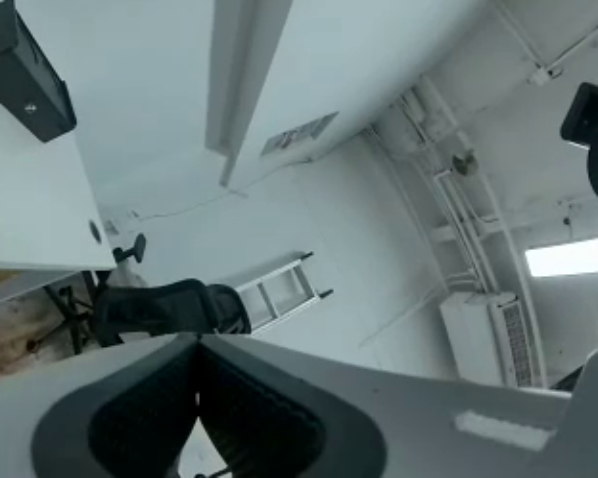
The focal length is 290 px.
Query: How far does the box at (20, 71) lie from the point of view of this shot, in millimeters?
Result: About 229 mm.
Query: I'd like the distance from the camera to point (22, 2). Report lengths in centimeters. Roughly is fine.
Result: About 29 cm.
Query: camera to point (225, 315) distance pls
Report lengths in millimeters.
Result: Maybe 1244 mm.
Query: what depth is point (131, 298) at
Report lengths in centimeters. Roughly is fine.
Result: Looks like 112 cm.
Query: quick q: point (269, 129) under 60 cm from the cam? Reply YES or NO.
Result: NO
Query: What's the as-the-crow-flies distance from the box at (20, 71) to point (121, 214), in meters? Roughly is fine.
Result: Approximately 1.92 m.
